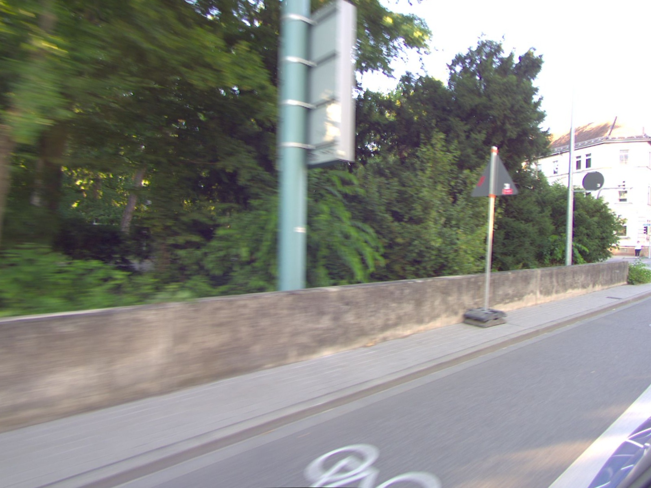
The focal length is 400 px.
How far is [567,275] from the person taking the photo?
34.4 ft

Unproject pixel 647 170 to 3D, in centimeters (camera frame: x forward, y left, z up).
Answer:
(4352, -3396, 752)

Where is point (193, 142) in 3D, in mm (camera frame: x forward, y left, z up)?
(8119, 2682, 1980)

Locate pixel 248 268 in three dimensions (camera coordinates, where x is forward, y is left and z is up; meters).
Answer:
(6.37, 1.22, -0.38)

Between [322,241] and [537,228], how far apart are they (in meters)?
8.02

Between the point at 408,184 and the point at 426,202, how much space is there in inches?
24.7

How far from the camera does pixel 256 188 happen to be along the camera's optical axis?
299 inches

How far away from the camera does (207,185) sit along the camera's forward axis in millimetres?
11584

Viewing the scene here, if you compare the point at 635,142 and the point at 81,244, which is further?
the point at 635,142

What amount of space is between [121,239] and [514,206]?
12.7 metres

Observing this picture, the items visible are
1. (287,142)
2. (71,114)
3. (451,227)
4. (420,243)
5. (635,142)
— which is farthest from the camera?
(635,142)

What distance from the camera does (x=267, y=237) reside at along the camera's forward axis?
6221 mm

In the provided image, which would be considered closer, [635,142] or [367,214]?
[367,214]

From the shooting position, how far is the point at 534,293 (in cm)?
918

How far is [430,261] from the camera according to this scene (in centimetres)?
832

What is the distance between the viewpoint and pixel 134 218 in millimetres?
8226

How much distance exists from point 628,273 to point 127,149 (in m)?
16.5

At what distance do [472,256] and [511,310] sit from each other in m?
1.96

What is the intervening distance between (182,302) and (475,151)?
8.91 metres

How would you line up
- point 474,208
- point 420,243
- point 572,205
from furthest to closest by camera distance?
point 572,205 → point 474,208 → point 420,243

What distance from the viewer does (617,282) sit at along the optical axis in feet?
44.9

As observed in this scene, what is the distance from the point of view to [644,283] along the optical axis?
14.7 m

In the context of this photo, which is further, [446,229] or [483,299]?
[446,229]
